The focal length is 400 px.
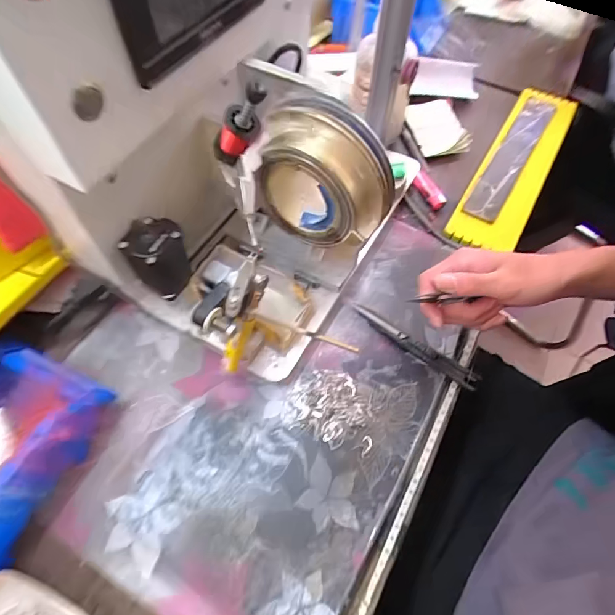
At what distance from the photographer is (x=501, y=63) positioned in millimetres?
667

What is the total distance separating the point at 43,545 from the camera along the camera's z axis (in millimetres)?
328

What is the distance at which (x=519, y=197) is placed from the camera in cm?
50.5

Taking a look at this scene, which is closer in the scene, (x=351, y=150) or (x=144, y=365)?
(x=351, y=150)

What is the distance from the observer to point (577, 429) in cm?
46.7

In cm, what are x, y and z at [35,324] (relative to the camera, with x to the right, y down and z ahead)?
(-27.1, 1.7, 40.0)

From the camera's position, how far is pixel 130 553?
1.050 ft

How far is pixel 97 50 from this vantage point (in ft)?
0.71

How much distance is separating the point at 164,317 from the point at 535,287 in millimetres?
340

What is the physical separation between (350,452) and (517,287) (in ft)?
0.66

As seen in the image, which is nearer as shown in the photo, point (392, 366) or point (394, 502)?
point (394, 502)

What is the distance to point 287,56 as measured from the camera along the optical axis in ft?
1.33

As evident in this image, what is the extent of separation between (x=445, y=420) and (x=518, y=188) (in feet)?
1.06

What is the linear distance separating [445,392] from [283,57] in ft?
1.22

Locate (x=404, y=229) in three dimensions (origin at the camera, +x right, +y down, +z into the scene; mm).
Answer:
(120, -96, 494)

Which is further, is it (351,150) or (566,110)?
(566,110)

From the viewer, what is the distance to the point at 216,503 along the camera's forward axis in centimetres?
34.2

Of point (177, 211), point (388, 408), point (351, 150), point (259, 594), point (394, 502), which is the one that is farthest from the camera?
point (177, 211)

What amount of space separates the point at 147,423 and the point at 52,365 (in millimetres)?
100

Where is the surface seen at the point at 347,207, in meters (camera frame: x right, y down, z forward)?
(0.029, -0.072, 0.289)

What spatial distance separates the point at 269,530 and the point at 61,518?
17.6 cm

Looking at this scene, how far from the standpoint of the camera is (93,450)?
1.198 ft

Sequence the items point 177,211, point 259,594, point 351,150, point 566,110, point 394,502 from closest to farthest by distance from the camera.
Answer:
point 351,150 < point 259,594 < point 394,502 < point 177,211 < point 566,110
